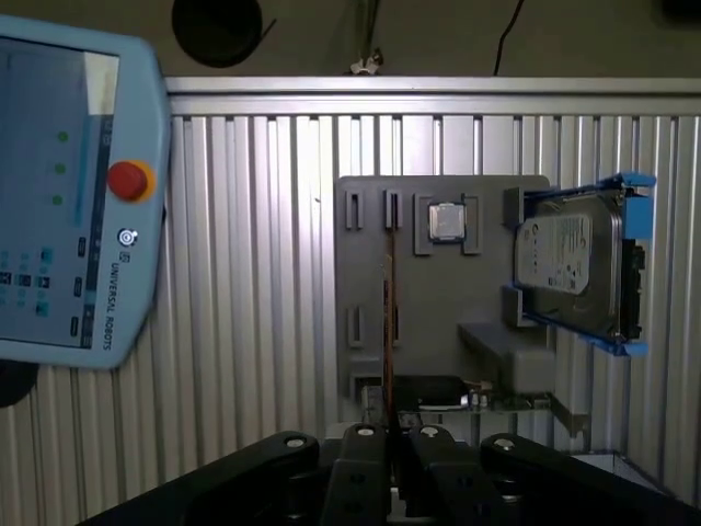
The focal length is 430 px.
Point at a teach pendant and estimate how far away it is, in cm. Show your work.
Location: (67, 220)
Edges: (85, 30), (85, 367)
Apparent size = 367 - 30 = 337 px
Physical size: about 29.1 cm
Distance from the camera = focal length * physical size / apparent size = 430 * 29.1 / 337 = 37.1 cm
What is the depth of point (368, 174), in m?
0.415
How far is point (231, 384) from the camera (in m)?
0.424
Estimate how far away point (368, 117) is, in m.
0.412
